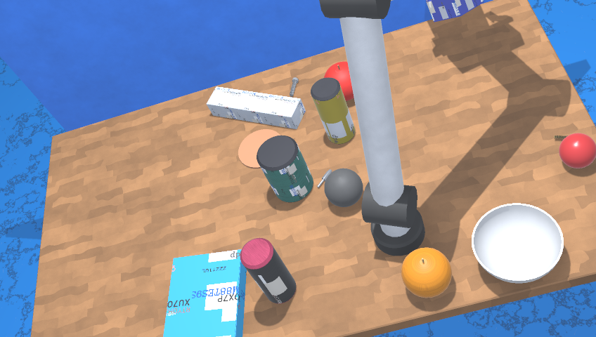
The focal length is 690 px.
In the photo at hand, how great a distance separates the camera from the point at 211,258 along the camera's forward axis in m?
1.180

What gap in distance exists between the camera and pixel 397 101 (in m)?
1.305

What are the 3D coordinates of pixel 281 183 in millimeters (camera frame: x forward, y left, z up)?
(1186, 28, -26)

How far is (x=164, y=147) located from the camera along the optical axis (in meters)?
1.405

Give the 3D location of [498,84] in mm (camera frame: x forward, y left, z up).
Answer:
(1262, -367, 154)

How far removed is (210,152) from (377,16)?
2.064ft

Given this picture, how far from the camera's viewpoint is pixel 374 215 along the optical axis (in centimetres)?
104.9

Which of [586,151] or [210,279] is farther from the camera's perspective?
[210,279]

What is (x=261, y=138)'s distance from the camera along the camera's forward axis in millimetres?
1341

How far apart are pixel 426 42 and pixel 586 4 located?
105.9 centimetres

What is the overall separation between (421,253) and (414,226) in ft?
0.246

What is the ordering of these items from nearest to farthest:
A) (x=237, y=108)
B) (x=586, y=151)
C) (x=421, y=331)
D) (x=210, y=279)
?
(x=586, y=151) → (x=210, y=279) → (x=237, y=108) → (x=421, y=331)

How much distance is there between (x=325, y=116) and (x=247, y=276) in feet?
1.019

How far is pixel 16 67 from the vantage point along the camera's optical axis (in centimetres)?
144.9

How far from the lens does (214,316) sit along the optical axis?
1.112 meters

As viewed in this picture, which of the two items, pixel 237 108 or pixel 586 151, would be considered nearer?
pixel 586 151

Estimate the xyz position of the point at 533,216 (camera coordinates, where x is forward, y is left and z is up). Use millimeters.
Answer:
(1057, -361, -74)

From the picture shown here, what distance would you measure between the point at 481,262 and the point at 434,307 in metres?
0.102

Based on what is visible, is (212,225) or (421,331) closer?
(212,225)

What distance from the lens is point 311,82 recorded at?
1395 millimetres

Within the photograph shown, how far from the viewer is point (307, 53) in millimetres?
1531

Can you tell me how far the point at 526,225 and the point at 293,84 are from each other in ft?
1.805

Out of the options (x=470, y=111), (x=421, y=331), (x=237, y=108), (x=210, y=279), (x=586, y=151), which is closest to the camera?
(x=586, y=151)
